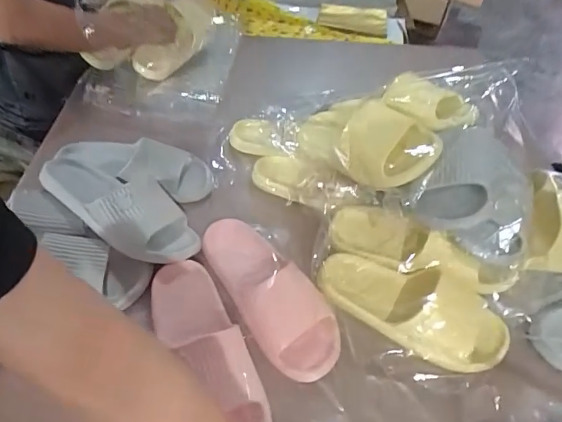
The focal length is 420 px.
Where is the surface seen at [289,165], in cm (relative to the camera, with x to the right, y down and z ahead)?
(1.4, -7.7, 70.4)

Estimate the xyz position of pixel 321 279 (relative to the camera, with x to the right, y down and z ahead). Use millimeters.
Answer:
(52, 90, 547)

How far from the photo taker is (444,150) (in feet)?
1.655

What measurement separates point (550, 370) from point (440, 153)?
12.13 inches

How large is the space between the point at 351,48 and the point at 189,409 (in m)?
0.923

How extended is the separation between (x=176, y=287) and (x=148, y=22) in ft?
2.097

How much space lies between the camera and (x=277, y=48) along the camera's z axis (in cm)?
101.3

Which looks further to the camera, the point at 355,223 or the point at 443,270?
the point at 355,223

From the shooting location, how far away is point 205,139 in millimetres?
780

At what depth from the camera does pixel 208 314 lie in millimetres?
548

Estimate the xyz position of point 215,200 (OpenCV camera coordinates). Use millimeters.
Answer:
(-106, -16, 677)

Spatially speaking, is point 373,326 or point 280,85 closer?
point 373,326

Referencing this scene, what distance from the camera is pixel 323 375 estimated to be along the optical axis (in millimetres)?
496

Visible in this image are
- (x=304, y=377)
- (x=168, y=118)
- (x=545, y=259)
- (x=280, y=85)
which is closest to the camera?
(x=304, y=377)

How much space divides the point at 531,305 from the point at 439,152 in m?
0.236

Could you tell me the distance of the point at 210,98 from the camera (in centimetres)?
83.4

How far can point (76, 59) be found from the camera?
86.1 cm

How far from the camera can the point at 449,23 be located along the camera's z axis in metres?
2.400

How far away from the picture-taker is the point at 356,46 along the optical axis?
99.8 centimetres

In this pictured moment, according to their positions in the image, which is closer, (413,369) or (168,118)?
(413,369)

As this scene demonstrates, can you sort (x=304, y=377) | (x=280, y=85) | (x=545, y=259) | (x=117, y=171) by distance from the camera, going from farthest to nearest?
(x=280, y=85), (x=117, y=171), (x=545, y=259), (x=304, y=377)

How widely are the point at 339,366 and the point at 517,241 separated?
0.901 feet

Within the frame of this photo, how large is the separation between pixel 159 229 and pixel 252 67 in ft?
2.043
